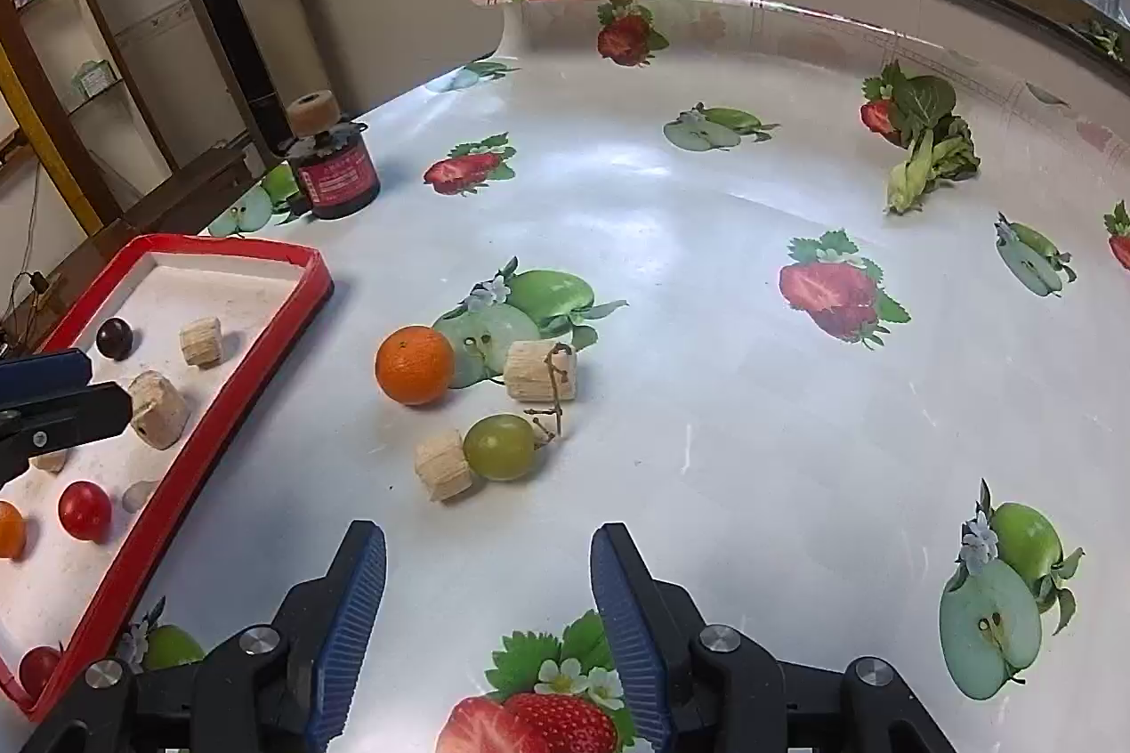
Input: Tap the chunk on its right side, camera view. Does the chunk end up farther or closer, relative to the tomato at (84, 510)?
Output: closer
Input: Imagine arms parked at each side of the frame. Which arm, right or left, would need to stretch less to reach the tomato at (84, 510)?
Output: left
Input: On a centred gripper, which side is a bumper pad against the tray at (257, 352) least needed, right or left?
Output: right
Input: If the grape at (499, 446) were nudged slightly to the left in the image, would the gap between it and the plum in the photo shrink?
Output: yes
Input: If we cropped this photo down to only its left half, would the part of the tray at (257, 352) still be in it?
Output: yes
Input: If someone wrongly assumed the plum and the grape at (499, 446) were equally far from the camera, would they overestimate or underestimate how big the grape at (499, 446) is compared with the plum?
Output: overestimate
